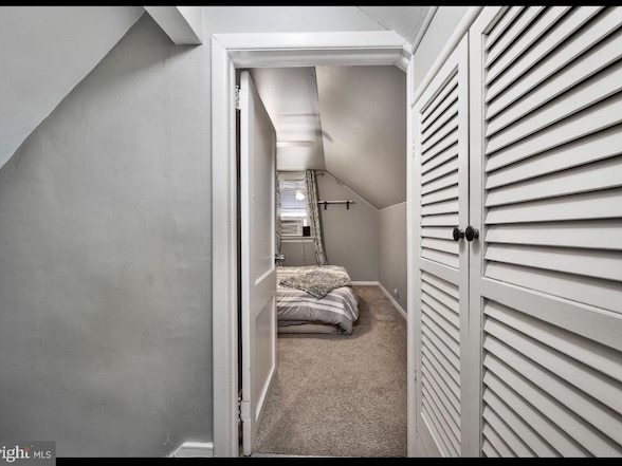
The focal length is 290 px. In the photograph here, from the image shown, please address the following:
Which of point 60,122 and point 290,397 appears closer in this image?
point 60,122

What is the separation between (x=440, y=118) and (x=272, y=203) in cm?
130

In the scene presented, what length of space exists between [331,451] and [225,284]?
1.01m

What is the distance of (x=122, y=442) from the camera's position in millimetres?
1312

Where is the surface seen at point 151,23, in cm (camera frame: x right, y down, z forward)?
(-66, -87, 124)

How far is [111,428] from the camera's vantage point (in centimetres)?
132

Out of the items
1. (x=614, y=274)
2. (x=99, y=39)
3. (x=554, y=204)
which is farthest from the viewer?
(x=99, y=39)

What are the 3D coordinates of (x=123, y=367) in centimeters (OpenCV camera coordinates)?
(-81, 58, 130)

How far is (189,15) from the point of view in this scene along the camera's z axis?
112 cm

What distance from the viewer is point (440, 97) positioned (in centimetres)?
98

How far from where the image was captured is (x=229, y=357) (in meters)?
1.26

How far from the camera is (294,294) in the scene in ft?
10.5

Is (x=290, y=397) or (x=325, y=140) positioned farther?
(x=325, y=140)

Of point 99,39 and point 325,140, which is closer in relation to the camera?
point 99,39

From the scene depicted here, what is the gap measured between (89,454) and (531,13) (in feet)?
7.01

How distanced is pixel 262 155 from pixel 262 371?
4.24 ft

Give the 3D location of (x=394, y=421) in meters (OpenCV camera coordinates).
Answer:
(0.47, 1.07, 1.66)

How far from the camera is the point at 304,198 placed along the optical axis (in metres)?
5.47

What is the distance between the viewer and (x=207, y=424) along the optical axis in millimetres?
1276

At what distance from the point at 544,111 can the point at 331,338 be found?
8.86 feet

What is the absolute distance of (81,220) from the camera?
4.22ft

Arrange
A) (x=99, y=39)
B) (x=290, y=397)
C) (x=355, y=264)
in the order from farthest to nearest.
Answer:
(x=355, y=264), (x=290, y=397), (x=99, y=39)

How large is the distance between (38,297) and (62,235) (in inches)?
11.8
